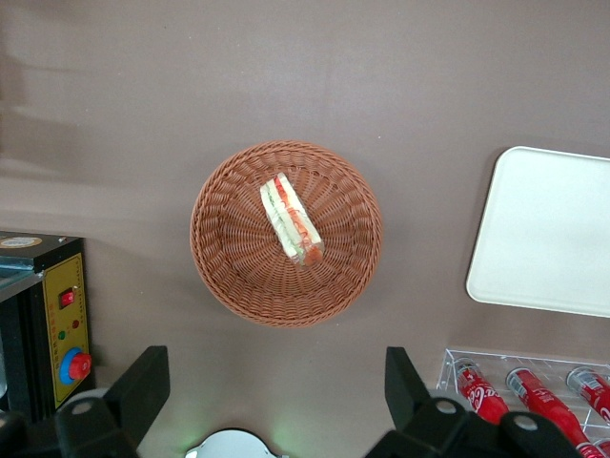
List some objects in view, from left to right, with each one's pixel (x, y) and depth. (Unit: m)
black yellow machine: [45, 358], 0.544 m
brown wicker basket: [235, 250], 0.610 m
wrapped sandwich: [297, 237], 0.495 m
red soda bottle: [484, 400], 0.572 m
clear plastic bin: [495, 367], 0.680 m
red soda bottle: [523, 383], 0.650 m
white tray: [543, 241], 0.619 m

